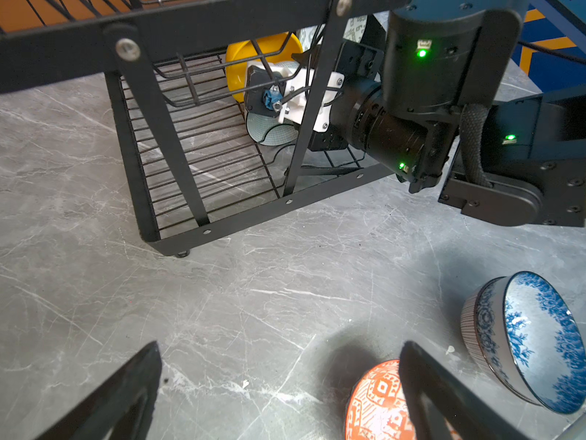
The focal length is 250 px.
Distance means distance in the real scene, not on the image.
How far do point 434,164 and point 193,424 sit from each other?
0.32 metres

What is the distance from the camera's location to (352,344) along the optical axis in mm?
299

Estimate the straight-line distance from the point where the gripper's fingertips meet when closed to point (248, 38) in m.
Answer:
0.13

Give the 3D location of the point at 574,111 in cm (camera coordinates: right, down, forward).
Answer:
(17.4, -6.3, 16.0)

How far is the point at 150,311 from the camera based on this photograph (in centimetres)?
27.4

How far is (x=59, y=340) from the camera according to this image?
0.25 m

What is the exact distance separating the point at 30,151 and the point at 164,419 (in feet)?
1.18

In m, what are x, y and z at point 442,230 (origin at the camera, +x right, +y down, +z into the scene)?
(0.217, 0.013, 0.369)

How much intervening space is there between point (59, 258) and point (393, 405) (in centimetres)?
41.0

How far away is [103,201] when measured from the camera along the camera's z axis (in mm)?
305

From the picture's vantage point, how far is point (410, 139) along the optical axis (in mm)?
202

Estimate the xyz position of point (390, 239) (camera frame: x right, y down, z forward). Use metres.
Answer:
(0.135, 0.025, 0.351)

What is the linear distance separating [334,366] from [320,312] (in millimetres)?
56

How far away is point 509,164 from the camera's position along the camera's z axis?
6.53 inches

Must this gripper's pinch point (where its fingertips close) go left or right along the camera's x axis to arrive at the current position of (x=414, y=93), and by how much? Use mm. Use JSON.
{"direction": "right", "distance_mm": 85}

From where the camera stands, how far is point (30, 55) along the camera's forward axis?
0.260 ft

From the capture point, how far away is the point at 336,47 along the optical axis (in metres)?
0.13

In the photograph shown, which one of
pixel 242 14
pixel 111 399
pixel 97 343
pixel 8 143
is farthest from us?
pixel 8 143

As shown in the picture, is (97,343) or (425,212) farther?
(425,212)

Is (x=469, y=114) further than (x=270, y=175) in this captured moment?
No

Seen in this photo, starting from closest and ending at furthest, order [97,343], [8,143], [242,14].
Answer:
[242,14] → [97,343] → [8,143]

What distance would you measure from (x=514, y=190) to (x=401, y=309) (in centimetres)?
19.7

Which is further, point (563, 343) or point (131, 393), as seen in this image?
point (563, 343)

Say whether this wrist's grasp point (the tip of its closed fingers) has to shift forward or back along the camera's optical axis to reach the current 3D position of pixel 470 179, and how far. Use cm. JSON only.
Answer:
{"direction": "forward", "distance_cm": 8.3}

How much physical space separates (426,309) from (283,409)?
208 millimetres

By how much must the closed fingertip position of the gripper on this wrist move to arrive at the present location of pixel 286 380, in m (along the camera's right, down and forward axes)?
(-0.003, 0.116, 0.180)

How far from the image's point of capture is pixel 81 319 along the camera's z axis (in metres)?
0.26
